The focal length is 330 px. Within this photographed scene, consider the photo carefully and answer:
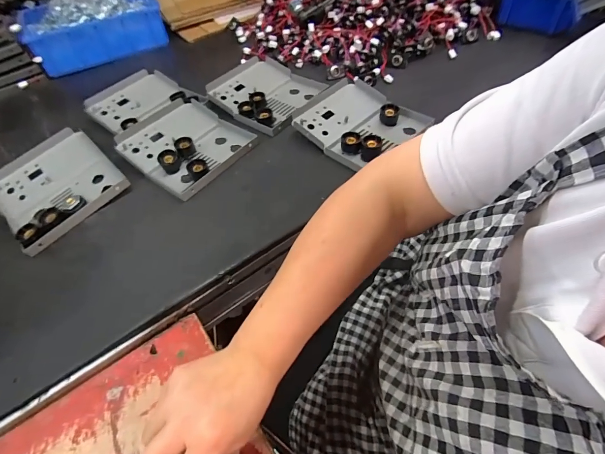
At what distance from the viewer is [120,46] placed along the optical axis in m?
0.79

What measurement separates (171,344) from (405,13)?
0.76 m

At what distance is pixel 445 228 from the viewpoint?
271mm

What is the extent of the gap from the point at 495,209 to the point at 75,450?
16.23 inches

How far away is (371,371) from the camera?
1.447 feet

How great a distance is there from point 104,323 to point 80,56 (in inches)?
27.06

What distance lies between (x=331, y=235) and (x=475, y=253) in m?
0.11

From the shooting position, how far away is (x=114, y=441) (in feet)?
1.02

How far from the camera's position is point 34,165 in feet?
1.72

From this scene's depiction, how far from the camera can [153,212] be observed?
0.46m

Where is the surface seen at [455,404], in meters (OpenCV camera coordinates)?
(0.100, 0.116, 0.217)

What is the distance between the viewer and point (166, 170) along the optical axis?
501 millimetres

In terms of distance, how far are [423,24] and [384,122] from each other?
31.4cm

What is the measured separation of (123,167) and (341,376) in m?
0.44

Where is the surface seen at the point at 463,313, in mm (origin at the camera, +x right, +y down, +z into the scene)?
(102, 55, 210)

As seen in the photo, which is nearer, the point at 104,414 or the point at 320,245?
the point at 320,245

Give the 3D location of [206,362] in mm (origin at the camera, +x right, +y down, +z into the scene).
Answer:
(-79, 111, 272)

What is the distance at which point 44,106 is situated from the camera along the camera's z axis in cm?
69.2

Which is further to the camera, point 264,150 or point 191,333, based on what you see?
point 264,150

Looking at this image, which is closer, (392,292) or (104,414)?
(104,414)

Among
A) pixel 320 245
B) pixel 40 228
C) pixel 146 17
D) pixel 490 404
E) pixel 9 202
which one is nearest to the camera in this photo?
pixel 490 404

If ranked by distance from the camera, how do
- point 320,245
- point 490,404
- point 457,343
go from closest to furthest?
point 490,404
point 457,343
point 320,245

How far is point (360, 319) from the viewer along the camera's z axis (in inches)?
18.54
